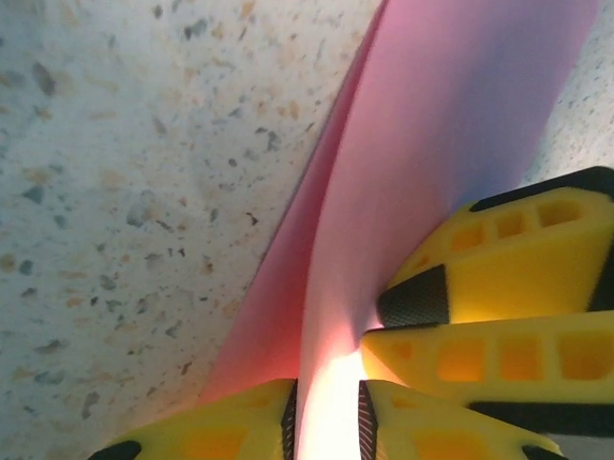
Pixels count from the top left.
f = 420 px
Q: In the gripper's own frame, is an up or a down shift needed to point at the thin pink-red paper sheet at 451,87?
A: up
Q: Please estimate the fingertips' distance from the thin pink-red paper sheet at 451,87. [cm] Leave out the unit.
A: 8
